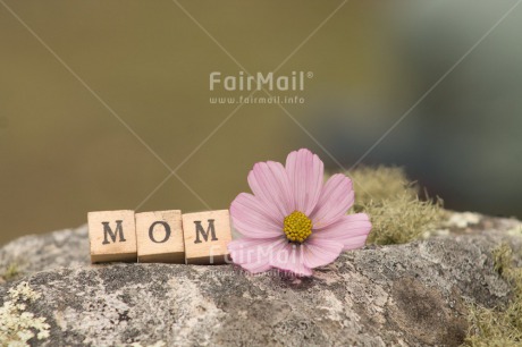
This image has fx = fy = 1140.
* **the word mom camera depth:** 49.1 centimeters
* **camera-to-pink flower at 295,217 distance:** 48.0 centimeters
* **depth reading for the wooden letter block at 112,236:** 48.6 centimeters
